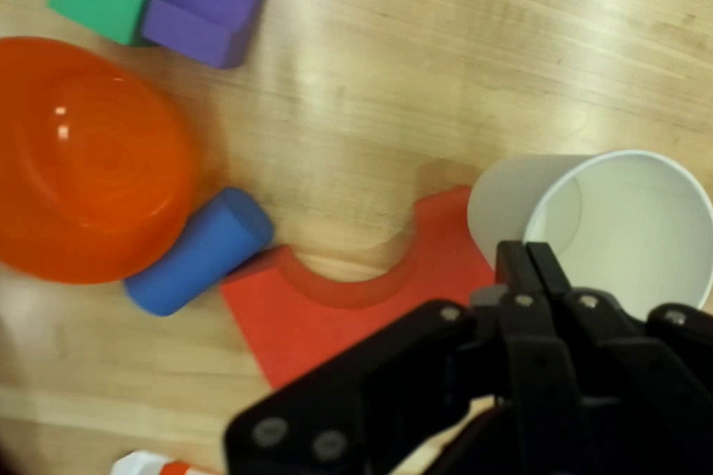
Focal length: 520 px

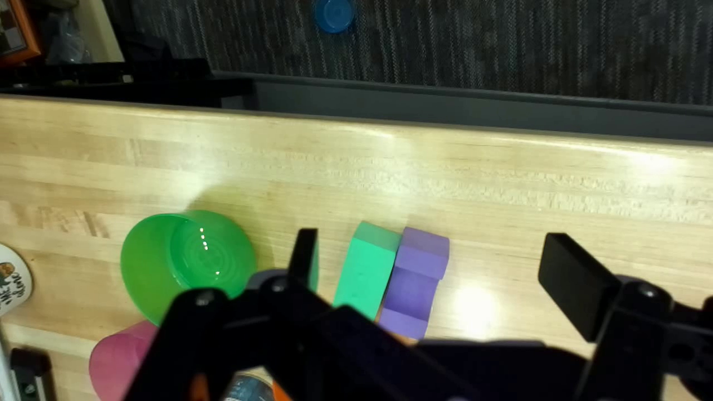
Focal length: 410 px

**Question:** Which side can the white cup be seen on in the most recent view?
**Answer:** Left.

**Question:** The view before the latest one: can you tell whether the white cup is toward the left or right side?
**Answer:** Right.

